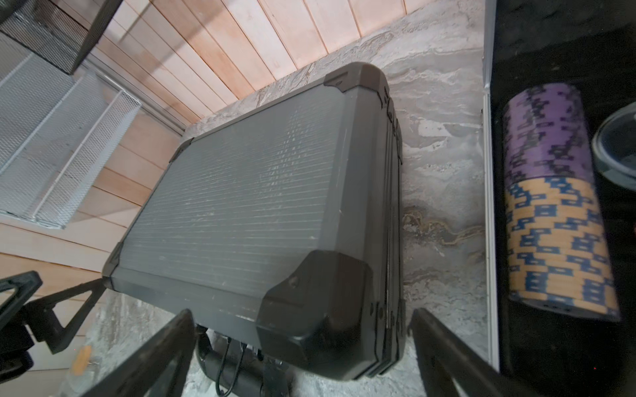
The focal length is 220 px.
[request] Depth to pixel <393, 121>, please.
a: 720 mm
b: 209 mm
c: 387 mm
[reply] b
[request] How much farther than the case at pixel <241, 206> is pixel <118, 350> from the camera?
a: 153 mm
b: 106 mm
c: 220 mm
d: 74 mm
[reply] c
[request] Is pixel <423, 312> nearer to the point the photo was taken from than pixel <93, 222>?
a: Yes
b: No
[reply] a
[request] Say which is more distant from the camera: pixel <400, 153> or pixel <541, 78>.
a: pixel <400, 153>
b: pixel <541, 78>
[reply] a
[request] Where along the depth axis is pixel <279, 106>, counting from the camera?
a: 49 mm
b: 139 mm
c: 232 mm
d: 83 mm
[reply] c
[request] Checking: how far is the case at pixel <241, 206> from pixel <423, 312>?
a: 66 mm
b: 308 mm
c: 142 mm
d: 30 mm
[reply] c
